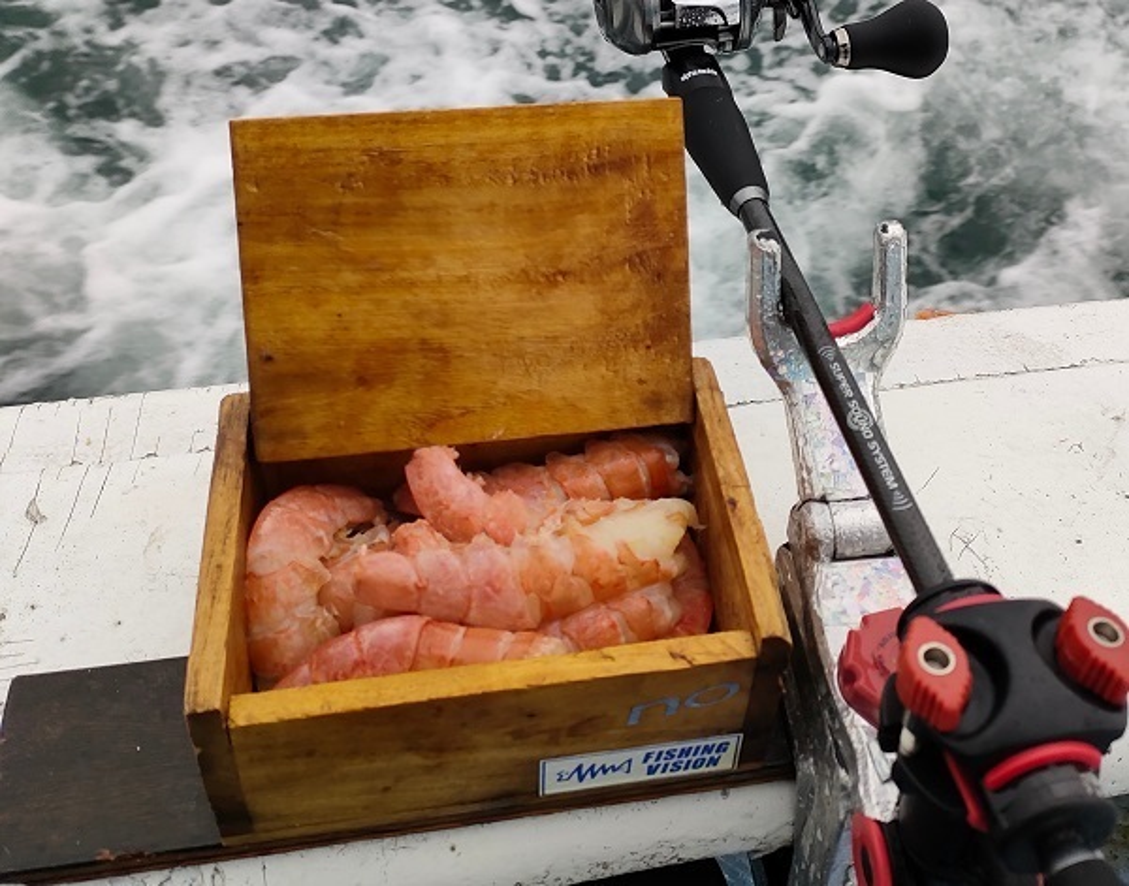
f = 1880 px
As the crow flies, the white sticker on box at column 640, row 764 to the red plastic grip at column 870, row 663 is 0.106 metres.
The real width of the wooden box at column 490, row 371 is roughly 0.196 metres.
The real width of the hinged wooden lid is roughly 0.169 metres.
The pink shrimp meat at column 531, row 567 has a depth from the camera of 0.688 metres.
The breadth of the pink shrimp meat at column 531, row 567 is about 0.032 metres.
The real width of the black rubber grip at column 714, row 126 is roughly 0.025 metres.
